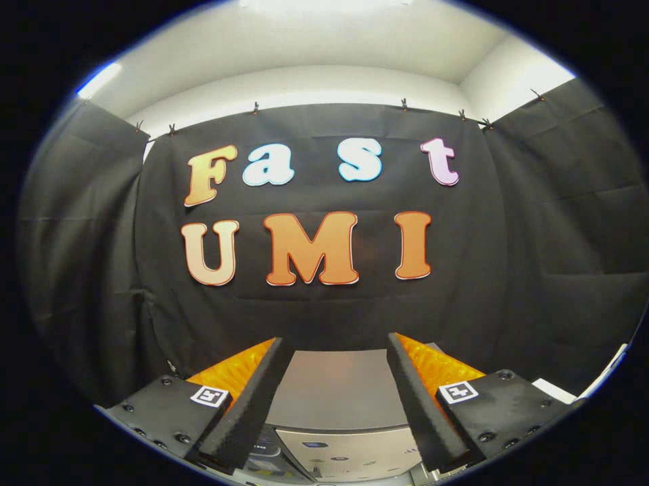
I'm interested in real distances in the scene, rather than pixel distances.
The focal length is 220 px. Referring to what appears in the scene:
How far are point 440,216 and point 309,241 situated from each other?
0.561 metres

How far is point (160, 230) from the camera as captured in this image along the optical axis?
888 mm

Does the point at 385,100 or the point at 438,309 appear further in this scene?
the point at 385,100

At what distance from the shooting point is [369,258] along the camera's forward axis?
83.3 cm

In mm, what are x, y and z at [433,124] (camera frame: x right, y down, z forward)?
(551, -715, 861)

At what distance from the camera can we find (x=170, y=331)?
0.840 metres

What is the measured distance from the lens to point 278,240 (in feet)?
2.806

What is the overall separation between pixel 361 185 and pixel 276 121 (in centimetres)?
57.9

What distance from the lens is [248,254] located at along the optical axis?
0.864m

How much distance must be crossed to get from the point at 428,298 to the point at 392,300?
15.9 centimetres

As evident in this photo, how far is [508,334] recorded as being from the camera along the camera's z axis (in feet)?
2.256

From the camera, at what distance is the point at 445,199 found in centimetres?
83.1

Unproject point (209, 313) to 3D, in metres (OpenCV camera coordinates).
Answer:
(-0.546, 0.375, 0.867)

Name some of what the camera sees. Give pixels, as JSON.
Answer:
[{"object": "white ceiling", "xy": [318, 34]}, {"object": "light strip", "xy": [98, 79]}, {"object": "washing machine", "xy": [337, 394]}]

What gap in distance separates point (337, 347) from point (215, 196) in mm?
933

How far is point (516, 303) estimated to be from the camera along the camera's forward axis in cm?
69.3
